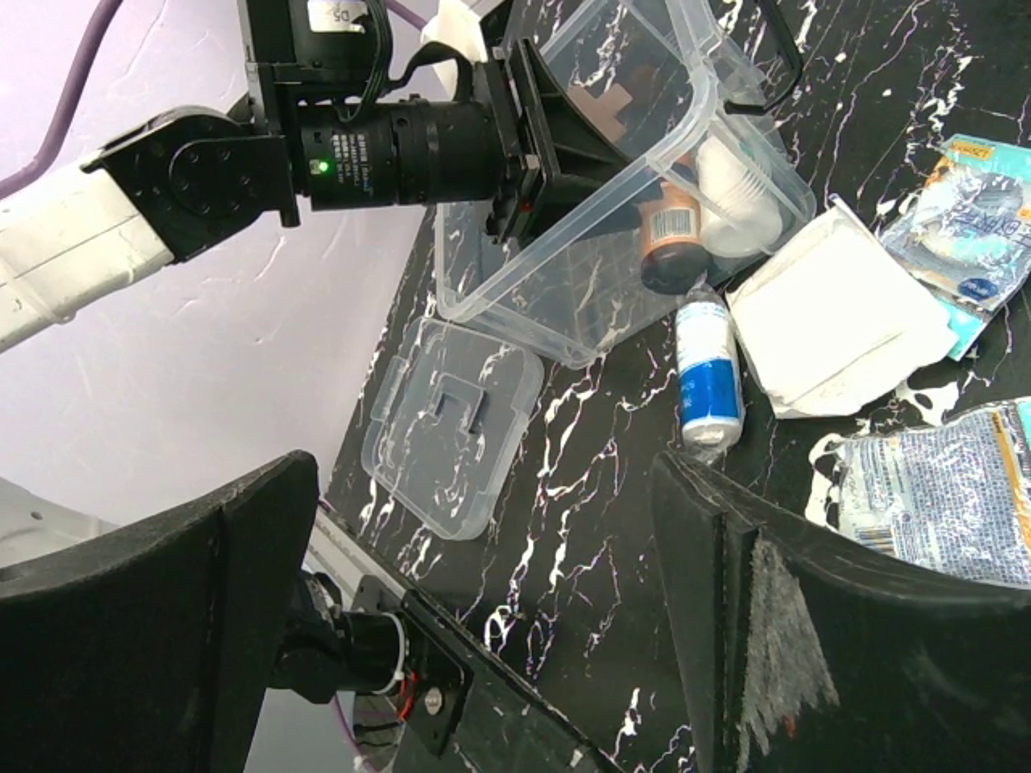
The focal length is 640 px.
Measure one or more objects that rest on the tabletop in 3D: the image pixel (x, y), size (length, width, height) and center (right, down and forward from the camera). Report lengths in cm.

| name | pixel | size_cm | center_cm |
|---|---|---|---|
| white folded cloth | [832, 324] | [10.3, 8.7, 1.9] | [16.4, -3.4, 33.3] |

